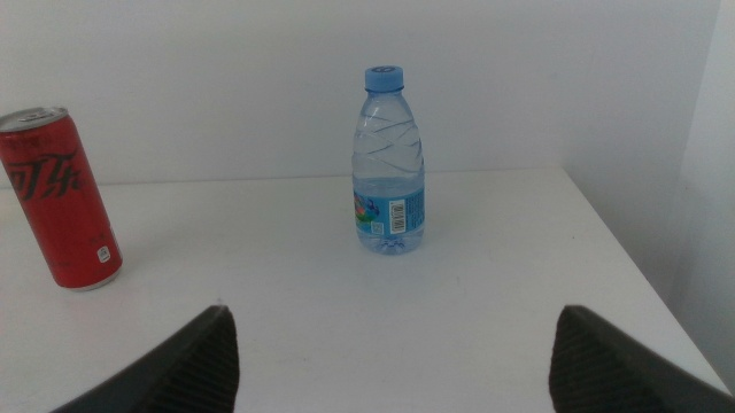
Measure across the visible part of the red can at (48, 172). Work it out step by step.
Physical size ≈ 15.6 cm
Edges: (26, 110), (91, 288)
Apparent size = sqrt((91 - 26)^2 + (288 - 110)^2) = 189 px
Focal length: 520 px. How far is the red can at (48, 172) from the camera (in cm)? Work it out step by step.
Depth = focal length * physical size / apparent size = 520 * 15.6 / 189 = 42.9 cm
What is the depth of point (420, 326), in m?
0.388
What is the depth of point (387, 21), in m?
0.557
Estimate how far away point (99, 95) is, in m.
0.615
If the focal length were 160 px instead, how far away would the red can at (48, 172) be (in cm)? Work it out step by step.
Depth = focal length * physical size / apparent size = 160 * 15.6 / 189 = 13.2 cm
